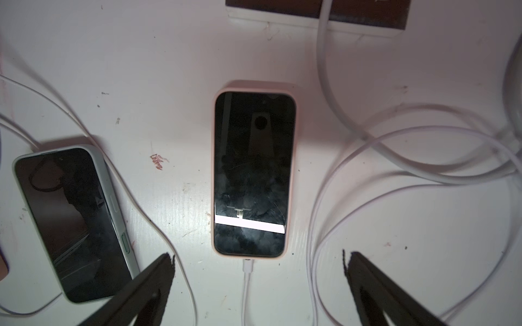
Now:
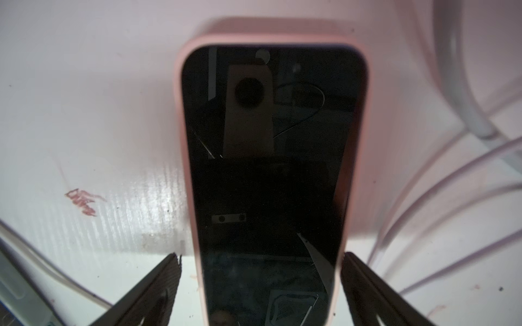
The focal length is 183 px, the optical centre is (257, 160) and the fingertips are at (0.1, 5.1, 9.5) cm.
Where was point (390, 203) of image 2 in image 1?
[321, 177]
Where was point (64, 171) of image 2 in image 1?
[152, 144]
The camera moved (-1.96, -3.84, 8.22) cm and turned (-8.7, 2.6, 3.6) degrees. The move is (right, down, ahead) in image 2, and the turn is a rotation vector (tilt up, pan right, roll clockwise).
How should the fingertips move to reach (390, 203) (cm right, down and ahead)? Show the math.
In image 1: (321, 177)
Lens distortion: small
Without the rotation = (321, 177) rotated by (8.7, -2.6, -3.6) degrees = (312, 145)
Shift in x = 312 - 390 = -78 px
Pixels from centre = 312 - 257 = 55 px
Depth = (focal length * move right - pixels from centre * move ahead) / shift = (183 * (-1.96) - 55 * 8.22) / (-78) = (-358.68 - 452.1) / (-78) = -810.78 / (-78) = 10.4 cm
Right of the camera = (x - centre x) * depth / focal length = (390 - 257) * 10.4 / 183 = 7.6 cm
Down from the camera = (y - centre y) * depth / focal length = (203 - 160) * 10.4 / 183 = 2.4 cm
From the fingertips = (right, down, depth) - fingertips = (7.6, 2.4, 10.4) - (0.1, 5.1, 9.5) = (7.5, -2.7, 0.9) cm
Between the fingers? no
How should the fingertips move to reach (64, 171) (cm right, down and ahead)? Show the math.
In image 1: (152, 144)
Lens distortion: small
Without the rotation = (152, 144) rotated by (8.7, -2.6, -3.6) degrees = (136, 122)
Shift in x = 136 - 64 = 72 px
Pixels from centre = 136 - 257 = -121 px
Depth = (focal length * move right - pixels from centre * move ahead) / shift = (183 * (-1.96) - (-121) * 8.22) / 72 = (-358.68 - (-994.62)) / 72 = 635.94 / 72 = 8.8 cm
Right of the camera = (x - centre x) * depth / focal length = (64 - 257) * 8.8 / 183 = -9.3 cm
Down from the camera = (y - centre y) * depth / focal length = (171 - 160) * 8.8 / 183 = 0.5 cm
From the fingertips = (right, down, depth) - fingertips = (-9.3, 0.5, 8.8) - (0.1, 5.1, 9.5) = (-9.4, -4.6, -0.7) cm
Between the fingers? no
